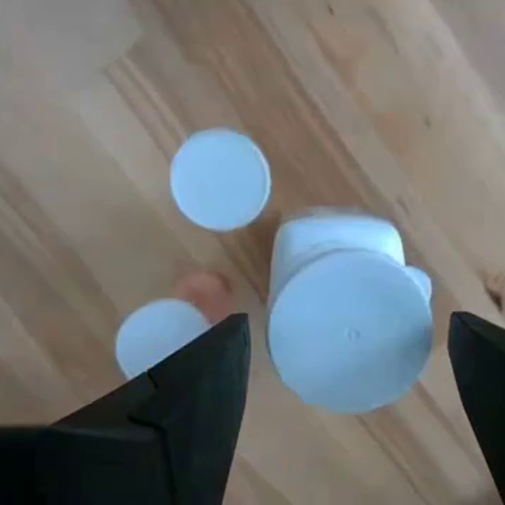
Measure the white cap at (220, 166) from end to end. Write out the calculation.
Actual size ≈ 2.6 cm
Edge pixels: (220, 129), (220, 230)
Size in the image = 230 - 129 = 101 px
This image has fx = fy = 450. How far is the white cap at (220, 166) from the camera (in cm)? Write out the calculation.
Depth = focal length · actual size / size in the image = 450 · 2.6 / 101 = 11.6 cm
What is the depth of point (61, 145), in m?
0.171
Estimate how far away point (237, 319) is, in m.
0.100
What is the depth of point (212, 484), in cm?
7.8
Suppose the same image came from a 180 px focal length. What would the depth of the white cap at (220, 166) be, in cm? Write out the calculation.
Depth = focal length · actual size / size in the image = 180 · 2.6 / 101 = 4.6 cm
